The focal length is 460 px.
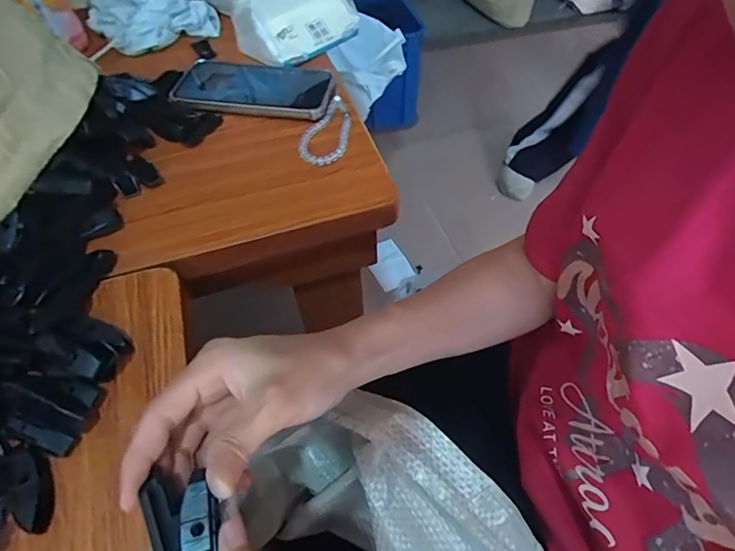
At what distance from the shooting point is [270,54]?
1.764 ft

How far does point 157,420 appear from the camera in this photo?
0.23 m

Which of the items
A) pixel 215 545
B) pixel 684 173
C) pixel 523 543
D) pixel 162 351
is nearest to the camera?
pixel 684 173

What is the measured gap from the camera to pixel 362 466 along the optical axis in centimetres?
31.0

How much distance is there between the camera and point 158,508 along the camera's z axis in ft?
0.71

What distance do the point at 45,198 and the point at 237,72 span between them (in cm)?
25.6

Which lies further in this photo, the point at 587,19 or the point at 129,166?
the point at 587,19

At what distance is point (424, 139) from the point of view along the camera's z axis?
149.6cm

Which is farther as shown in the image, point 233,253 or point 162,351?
point 233,253

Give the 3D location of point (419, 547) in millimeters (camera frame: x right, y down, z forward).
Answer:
(34, 175, 302)

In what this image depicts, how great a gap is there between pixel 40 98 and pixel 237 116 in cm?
17.6

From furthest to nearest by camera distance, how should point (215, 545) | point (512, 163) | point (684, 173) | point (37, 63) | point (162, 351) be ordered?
point (512, 163) > point (37, 63) > point (162, 351) > point (215, 545) > point (684, 173)

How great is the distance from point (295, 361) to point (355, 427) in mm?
84

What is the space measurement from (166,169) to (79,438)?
253 mm

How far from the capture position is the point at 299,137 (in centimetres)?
47.7

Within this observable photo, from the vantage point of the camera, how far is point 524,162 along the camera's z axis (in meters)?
1.18

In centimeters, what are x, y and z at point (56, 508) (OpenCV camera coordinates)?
(-17.9, 13.4, 28.4)

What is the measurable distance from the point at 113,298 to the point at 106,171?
0.13m

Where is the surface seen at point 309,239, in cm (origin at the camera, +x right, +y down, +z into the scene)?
(-5.2, -3.4, 42.3)

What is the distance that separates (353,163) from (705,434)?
1.164 ft

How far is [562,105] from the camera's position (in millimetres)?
1013

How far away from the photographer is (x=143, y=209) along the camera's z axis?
0.42 meters

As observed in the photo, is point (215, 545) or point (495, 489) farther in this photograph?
point (495, 489)
